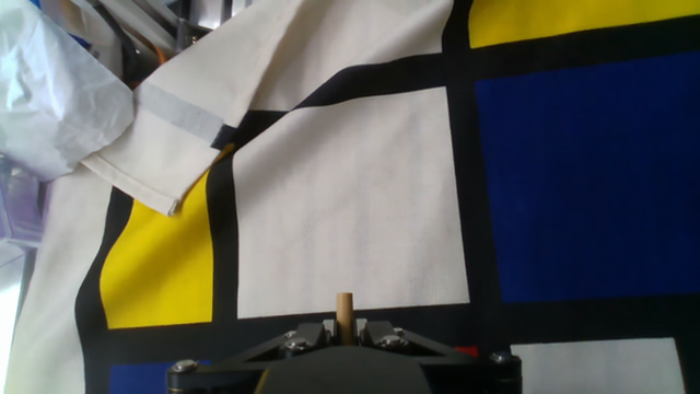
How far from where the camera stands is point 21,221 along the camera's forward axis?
0.377 metres

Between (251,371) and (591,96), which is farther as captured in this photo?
(591,96)

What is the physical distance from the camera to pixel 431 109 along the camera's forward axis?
36.2cm

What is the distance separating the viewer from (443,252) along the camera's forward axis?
0.339 meters

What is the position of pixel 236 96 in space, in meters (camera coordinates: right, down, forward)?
(-0.086, -0.070, 0.364)

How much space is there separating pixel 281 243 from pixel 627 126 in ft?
0.826

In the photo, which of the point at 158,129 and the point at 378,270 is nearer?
the point at 378,270

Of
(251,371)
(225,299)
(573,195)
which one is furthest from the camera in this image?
(225,299)

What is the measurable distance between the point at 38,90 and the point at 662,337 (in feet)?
1.452

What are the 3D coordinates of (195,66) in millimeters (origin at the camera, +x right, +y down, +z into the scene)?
(-118, -94, 369)

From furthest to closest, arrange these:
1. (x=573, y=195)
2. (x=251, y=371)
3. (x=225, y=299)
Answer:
(x=225, y=299)
(x=573, y=195)
(x=251, y=371)

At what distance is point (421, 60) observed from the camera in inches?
14.53

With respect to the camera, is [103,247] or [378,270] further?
[103,247]

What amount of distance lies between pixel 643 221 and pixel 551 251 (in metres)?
0.060

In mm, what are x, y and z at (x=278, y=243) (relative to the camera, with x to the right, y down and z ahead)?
(-55, 38, 362)

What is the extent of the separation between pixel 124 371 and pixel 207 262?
0.099 metres

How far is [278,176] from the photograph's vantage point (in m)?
0.367

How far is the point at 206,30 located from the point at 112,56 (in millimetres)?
72

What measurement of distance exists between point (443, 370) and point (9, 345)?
40.2cm

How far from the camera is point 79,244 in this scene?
381 mm

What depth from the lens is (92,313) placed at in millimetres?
367

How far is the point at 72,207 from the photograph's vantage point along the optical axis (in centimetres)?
38.9

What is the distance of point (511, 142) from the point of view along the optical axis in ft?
1.135
